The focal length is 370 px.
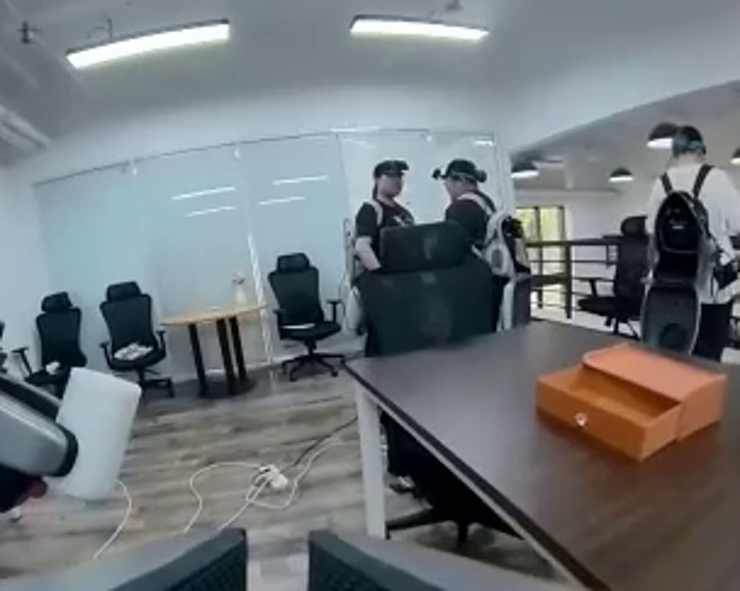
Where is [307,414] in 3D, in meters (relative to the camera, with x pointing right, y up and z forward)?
(-0.452, -0.913, 2.687)

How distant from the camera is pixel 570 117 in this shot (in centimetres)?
407.4

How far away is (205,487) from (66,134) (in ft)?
13.422

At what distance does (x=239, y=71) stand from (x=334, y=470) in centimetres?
409.8

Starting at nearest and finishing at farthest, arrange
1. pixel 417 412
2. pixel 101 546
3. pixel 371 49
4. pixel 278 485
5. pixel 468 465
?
pixel 468 465
pixel 417 412
pixel 101 546
pixel 278 485
pixel 371 49

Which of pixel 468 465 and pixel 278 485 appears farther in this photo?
pixel 278 485

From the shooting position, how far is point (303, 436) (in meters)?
2.336

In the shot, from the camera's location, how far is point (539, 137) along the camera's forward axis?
4.555 metres

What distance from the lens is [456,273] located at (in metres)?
1.452

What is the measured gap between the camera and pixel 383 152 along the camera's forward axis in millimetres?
4381

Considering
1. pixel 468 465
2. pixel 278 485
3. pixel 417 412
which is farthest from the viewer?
pixel 278 485

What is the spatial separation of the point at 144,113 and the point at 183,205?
116.4cm

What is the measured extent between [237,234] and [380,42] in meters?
2.816

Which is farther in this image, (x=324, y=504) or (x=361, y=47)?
(x=361, y=47)

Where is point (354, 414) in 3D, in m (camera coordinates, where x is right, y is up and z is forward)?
(-0.094, -0.883, 2.659)

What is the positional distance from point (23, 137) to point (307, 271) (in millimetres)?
3419

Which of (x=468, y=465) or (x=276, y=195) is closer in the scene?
(x=468, y=465)

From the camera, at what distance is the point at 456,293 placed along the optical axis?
144.5 cm

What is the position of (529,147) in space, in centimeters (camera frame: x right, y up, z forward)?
(210.9, 192.3, 477.6)

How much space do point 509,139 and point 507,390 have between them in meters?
4.984

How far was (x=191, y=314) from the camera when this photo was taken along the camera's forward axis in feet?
11.494

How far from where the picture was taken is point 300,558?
122.9 centimetres

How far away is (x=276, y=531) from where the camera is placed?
1.383 metres
